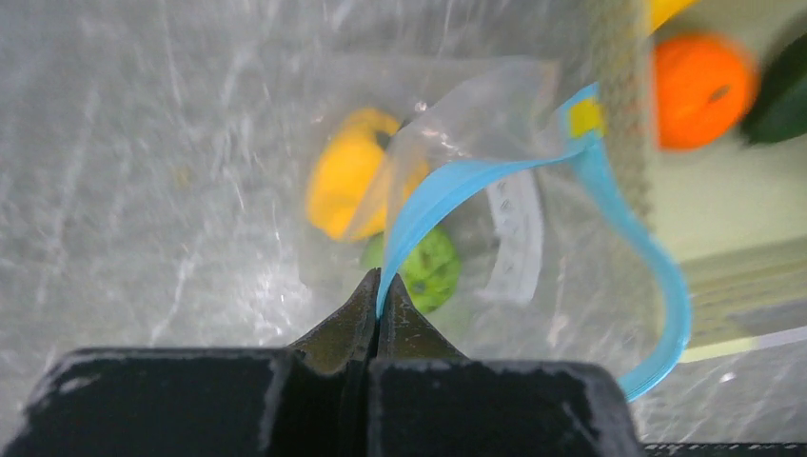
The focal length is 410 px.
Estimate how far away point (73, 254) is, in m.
0.334
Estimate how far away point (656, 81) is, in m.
0.262
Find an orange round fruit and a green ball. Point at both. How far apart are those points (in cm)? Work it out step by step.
Orange round fruit: at (707, 75), depth ≈ 25.1 cm
Green ball: at (429, 270), depth ≈ 29.1 cm
Offset in the image plane ≈ 21.0 cm
Depth offset = 29.1 - 25.1 = 4.0 cm
Distance = sqrt(offset in the image plane^2 + depth offset^2) = sqrt(21.0^2 + 4.0^2) = 21.4 cm
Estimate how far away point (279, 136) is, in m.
0.318
